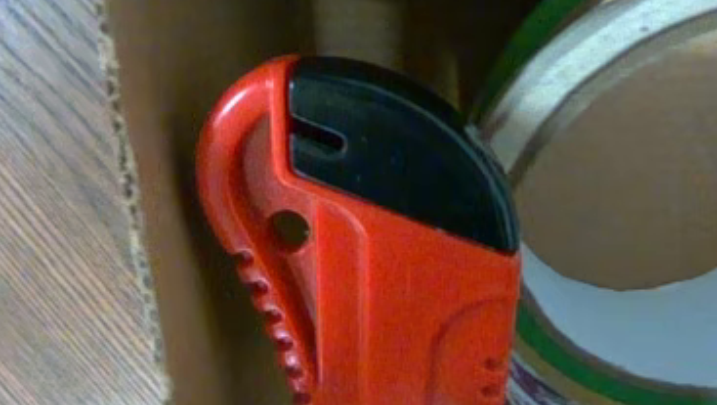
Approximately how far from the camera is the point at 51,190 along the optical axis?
17.7 centimetres

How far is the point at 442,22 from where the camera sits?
0.151 m

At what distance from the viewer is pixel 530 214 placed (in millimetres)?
161

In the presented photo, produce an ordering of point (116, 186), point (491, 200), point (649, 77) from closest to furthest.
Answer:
point (491, 200) < point (649, 77) < point (116, 186)

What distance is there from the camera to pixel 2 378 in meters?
0.194

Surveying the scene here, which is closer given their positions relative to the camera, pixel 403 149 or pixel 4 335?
pixel 403 149

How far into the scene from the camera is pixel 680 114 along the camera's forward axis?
15.0 cm

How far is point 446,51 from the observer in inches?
5.99

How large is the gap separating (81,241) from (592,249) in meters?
0.138

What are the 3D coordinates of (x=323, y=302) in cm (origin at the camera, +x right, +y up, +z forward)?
(-0.4, -1.2, 7.5)

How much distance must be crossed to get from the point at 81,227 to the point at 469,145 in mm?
140

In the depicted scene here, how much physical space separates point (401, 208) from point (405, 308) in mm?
12

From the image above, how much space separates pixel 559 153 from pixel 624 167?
1.7cm

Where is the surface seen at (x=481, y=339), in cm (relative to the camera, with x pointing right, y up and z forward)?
(1.4, -1.6, 7.3)

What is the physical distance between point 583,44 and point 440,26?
2.83 inches

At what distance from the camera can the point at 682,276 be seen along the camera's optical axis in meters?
0.158

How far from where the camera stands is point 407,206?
2.80 inches

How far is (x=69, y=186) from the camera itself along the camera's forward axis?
176 mm

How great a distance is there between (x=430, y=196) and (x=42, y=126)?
0.455 ft

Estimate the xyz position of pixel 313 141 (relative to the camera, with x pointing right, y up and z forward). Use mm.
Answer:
(-5, 7, 72)

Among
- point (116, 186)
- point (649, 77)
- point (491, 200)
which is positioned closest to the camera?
point (491, 200)

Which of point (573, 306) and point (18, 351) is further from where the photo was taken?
point (18, 351)

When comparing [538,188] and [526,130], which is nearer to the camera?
[526,130]
